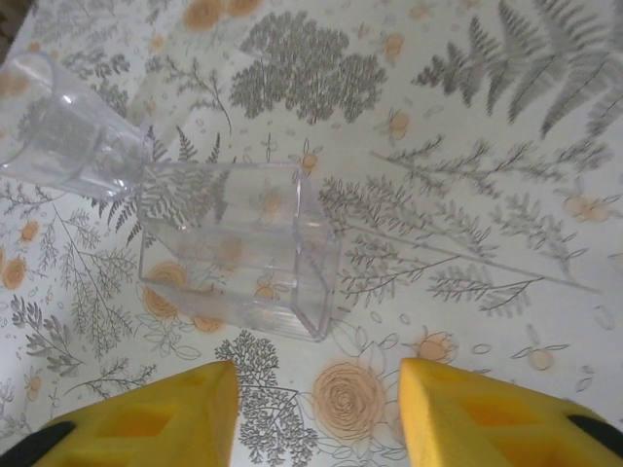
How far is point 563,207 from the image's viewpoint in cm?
18.9

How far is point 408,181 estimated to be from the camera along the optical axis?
0.730 feet

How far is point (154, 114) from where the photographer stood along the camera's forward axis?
12.50 inches

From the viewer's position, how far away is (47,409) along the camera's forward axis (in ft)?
0.929

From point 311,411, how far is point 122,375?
0.144 m

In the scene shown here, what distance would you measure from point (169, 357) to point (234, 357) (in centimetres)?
5.0

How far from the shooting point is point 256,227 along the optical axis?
0.252 meters

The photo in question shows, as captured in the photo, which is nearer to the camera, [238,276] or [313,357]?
[313,357]

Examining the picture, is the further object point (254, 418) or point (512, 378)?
point (254, 418)

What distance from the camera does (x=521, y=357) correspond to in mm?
181

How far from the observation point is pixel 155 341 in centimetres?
26.1

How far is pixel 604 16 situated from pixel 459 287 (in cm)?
16.7

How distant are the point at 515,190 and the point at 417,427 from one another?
161mm

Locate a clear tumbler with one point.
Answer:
(68, 136)

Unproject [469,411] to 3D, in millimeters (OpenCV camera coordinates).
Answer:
(29, 34, 71)

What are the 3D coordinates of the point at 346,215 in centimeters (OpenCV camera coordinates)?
(1.9, -1.1, 23.1)

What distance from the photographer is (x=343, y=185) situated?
237 mm

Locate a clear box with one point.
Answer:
(238, 248)

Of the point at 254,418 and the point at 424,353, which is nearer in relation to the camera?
the point at 424,353
